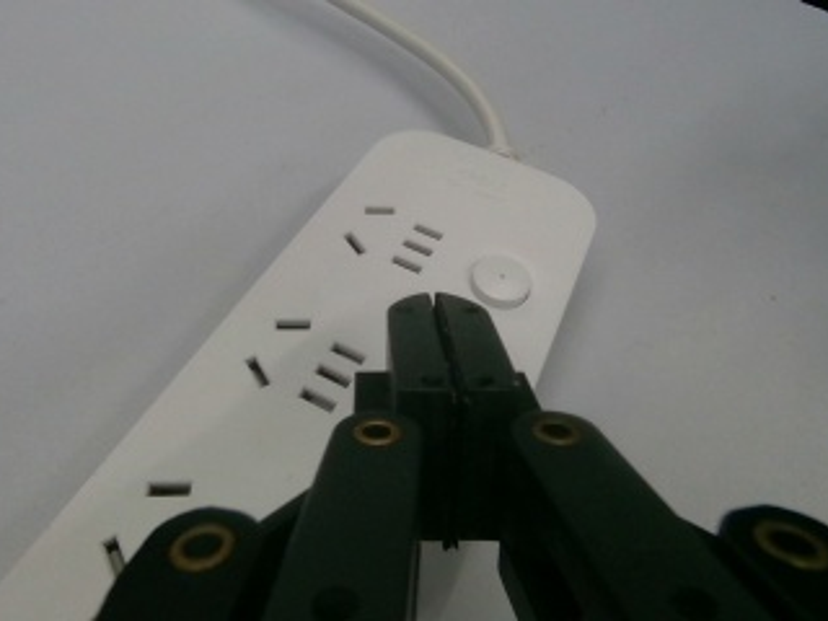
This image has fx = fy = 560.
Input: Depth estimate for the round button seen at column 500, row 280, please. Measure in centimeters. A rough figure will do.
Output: 13 cm
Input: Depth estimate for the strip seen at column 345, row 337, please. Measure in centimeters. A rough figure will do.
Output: 12 cm
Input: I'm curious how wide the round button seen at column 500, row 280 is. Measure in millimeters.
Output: 14 mm
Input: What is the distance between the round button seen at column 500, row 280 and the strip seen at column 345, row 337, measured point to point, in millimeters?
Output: 40 mm
